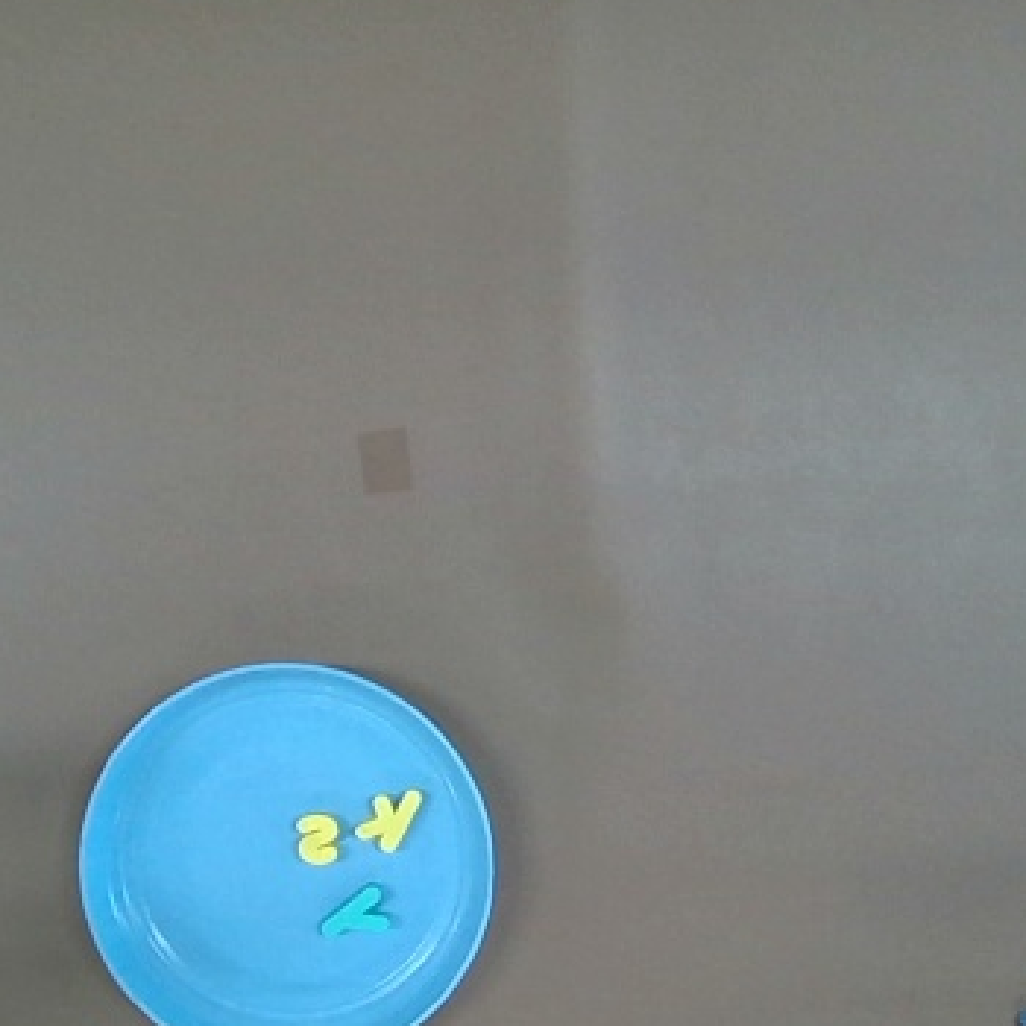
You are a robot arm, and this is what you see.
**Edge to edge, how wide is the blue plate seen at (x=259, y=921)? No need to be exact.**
8in

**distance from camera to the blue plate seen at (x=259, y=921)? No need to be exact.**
22in

